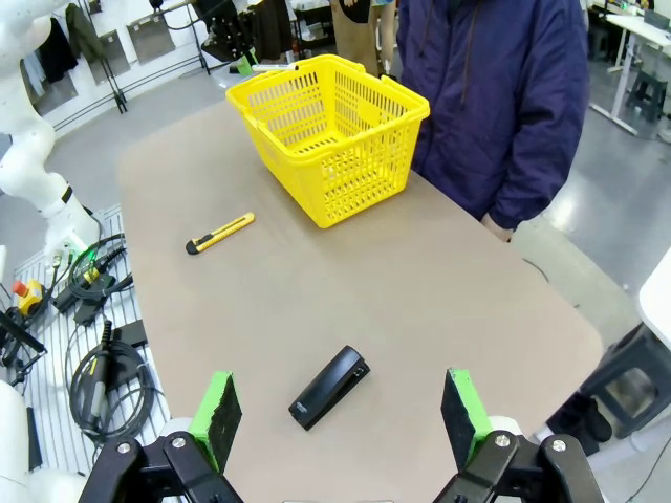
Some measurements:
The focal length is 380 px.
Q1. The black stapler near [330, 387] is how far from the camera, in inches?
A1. 17.6 in or so.

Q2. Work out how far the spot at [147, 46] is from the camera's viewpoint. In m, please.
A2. That's 3.268 m.

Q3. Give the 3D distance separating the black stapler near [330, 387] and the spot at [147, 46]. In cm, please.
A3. I'd say 423.7 cm.

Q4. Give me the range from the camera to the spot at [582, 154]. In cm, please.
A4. 216.6 cm, roughly.

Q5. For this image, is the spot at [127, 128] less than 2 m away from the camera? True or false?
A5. False.

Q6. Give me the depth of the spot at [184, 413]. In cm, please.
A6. 48.4 cm.

